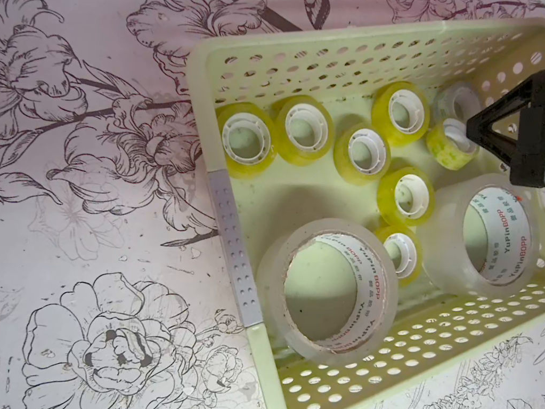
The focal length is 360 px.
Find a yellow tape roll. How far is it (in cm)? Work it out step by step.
Pixel: (399, 104)
Edges: (372, 121), (427, 106)
Span in the image = sqrt((427 - 372)^2 + (121 - 106)^2) = 57 px
True span: about 5.1 cm
Distance = focal length * true span / span in the image = 360 * 5.1 / 57 = 32.2 cm
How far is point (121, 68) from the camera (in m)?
0.249
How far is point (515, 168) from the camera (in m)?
0.230
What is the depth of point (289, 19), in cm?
29.4
